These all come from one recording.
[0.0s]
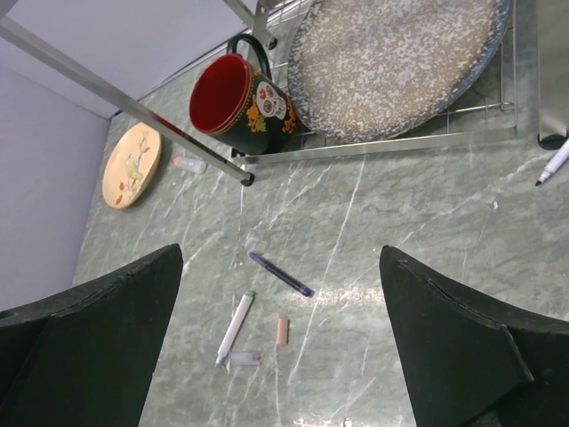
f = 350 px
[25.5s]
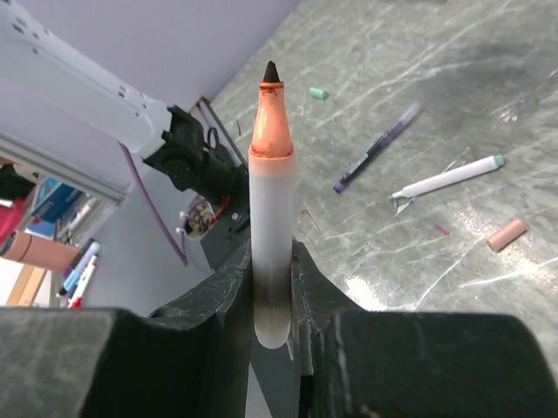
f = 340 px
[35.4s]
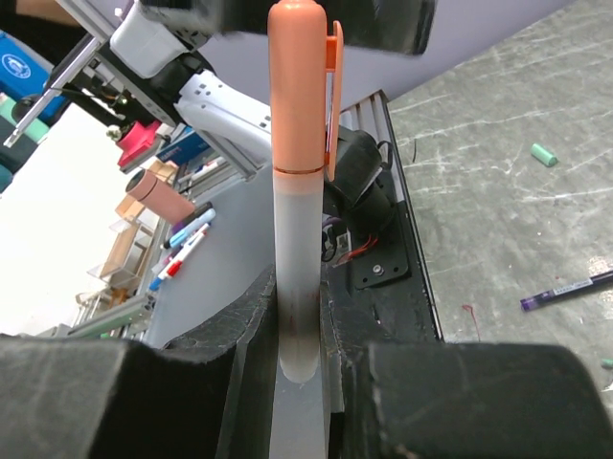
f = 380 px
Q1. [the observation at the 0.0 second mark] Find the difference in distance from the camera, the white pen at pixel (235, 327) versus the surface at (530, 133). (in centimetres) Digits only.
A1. 12.7

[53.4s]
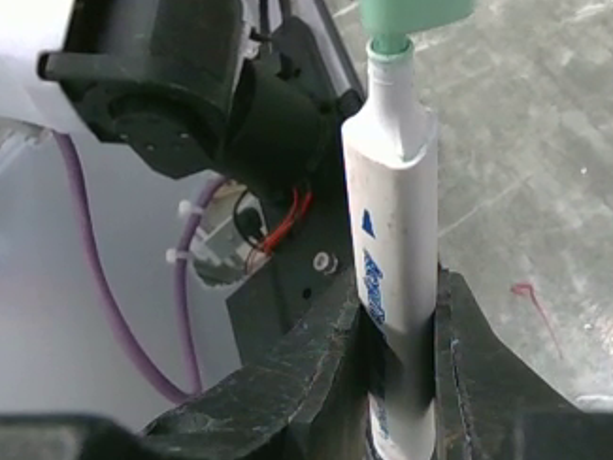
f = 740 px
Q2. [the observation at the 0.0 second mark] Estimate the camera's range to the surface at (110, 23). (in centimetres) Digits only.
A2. 69.8

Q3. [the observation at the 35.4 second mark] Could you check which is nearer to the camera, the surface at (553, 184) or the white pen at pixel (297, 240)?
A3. white pen at pixel (297, 240)

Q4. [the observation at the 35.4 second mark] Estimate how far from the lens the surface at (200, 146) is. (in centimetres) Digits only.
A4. 98.0

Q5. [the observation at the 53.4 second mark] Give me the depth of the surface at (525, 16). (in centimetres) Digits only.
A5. 36.2

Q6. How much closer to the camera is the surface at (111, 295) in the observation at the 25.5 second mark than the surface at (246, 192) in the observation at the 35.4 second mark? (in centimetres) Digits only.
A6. 11.0

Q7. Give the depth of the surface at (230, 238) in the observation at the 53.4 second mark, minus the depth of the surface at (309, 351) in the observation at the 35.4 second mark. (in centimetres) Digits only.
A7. 33.5

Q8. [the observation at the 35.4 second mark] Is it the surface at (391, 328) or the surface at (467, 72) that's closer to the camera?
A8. surface at (391, 328)

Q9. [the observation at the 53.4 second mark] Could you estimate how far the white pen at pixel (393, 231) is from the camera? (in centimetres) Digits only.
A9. 10.3

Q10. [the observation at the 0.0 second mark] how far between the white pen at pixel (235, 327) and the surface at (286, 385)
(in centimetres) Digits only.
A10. 10.4

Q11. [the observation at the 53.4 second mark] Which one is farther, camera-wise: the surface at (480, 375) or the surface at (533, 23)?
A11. surface at (533, 23)

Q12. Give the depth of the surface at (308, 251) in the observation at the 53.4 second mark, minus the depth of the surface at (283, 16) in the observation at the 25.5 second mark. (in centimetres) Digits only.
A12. -30.7

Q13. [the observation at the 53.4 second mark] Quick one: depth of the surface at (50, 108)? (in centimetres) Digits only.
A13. 34.5

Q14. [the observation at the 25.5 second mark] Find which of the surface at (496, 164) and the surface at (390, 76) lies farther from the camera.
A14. surface at (390, 76)

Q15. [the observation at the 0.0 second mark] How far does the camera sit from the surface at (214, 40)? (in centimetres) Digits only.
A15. 74.6

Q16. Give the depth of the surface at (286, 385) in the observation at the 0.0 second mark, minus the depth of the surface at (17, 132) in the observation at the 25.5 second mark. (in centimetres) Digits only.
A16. -22.9

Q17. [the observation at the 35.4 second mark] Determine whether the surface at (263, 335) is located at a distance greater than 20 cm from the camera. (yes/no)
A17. no

